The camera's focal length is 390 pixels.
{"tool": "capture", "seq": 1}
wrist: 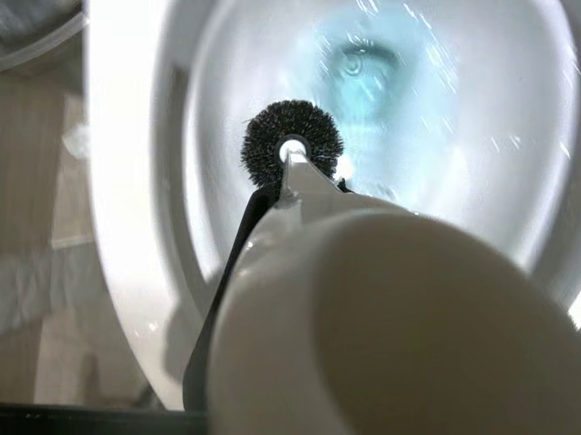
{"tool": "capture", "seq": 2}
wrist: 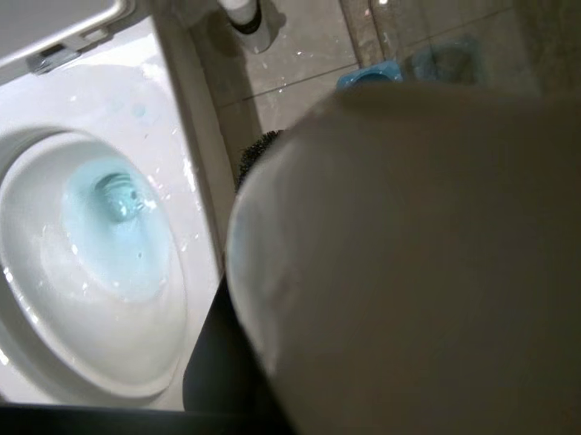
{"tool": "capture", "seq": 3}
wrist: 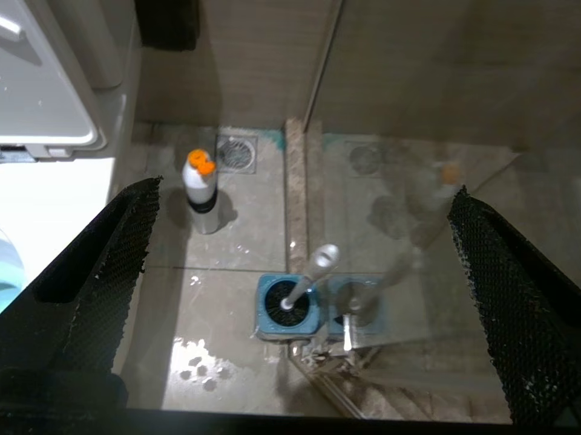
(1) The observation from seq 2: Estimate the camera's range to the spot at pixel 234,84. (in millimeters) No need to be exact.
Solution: 798 millimetres.
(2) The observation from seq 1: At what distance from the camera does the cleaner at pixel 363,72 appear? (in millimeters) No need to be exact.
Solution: 407 millimetres.
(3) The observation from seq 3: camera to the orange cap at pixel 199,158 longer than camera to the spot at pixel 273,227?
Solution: No.
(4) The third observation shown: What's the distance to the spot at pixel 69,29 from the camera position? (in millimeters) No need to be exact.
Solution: 337 millimetres.
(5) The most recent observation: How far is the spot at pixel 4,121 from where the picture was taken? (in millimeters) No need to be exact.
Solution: 377 millimetres.
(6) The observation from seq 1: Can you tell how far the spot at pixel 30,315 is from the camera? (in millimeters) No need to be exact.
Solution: 537 millimetres.
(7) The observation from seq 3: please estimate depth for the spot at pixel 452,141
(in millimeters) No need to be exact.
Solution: 987 millimetres.
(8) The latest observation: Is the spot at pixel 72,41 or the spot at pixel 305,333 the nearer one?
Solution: The spot at pixel 72,41.
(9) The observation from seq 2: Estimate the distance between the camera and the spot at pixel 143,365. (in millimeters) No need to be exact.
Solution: 553 millimetres.
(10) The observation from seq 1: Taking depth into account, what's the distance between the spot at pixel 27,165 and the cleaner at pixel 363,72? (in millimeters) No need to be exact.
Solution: 541 millimetres.
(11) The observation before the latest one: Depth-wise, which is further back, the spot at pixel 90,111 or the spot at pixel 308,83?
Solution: The spot at pixel 308,83.
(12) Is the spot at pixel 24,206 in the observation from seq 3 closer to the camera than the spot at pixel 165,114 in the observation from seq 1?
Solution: No.
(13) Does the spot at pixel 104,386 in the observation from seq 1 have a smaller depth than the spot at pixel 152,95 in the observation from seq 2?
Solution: No.
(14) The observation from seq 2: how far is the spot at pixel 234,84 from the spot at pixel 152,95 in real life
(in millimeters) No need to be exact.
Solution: 410 millimetres.
